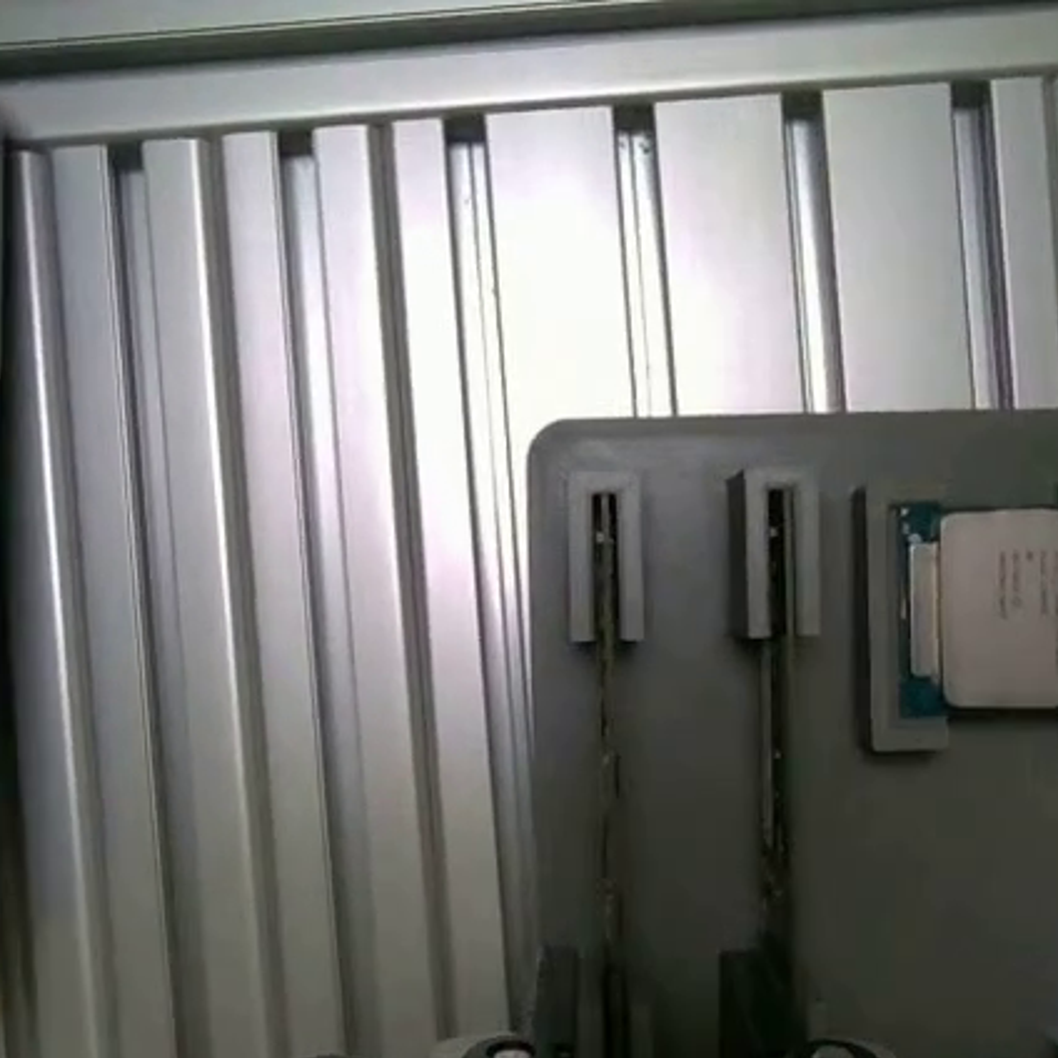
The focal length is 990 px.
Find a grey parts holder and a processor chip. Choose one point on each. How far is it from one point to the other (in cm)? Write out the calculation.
Grey parts holder: at (1011, 887), depth ~ 22.2 cm
Processor chip: at (1029, 630), depth ~ 20.8 cm
Gap in the image plane ~ 5.9 cm
Depth gap = 22.2 - 20.8 = 1.4 cm
Straight-line distance = sqrt(gap in the image plane**2 + depth gap**2) = sqrt(5.9**2 + 1.4**2) = 6.1 cm
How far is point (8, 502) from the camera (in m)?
0.233
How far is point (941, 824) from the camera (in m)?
0.222
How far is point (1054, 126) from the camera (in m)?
0.232
